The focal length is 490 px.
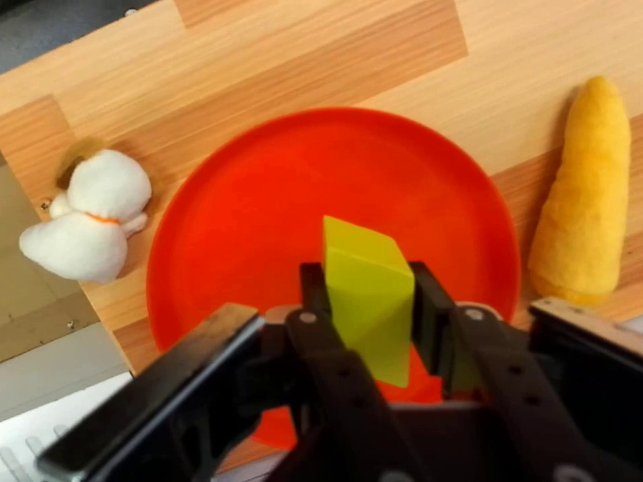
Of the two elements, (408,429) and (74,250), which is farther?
(74,250)

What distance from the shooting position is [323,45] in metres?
0.230

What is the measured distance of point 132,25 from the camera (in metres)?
0.218

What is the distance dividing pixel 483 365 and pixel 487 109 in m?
0.177

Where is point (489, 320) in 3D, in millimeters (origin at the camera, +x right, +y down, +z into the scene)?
(42, 20, 128)

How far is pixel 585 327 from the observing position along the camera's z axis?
119 mm

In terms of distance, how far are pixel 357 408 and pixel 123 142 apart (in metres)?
0.192

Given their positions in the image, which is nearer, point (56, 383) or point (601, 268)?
point (601, 268)

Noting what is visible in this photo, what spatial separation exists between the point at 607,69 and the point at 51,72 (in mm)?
263

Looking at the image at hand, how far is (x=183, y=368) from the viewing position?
103mm

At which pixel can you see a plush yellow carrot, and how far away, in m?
(583, 194), 0.237 m

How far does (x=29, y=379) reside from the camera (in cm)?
31.1

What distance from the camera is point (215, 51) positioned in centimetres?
22.5

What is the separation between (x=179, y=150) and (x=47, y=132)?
0.063m

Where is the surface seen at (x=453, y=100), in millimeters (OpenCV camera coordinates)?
(63, -68, 243)

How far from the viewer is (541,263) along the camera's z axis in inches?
9.70

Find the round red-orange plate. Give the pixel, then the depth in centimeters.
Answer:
[258, 200], 24.5 centimeters

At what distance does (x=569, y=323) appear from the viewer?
0.121m

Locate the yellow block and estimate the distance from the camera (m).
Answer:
(368, 301), 0.154 m

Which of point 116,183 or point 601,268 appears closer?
point 116,183
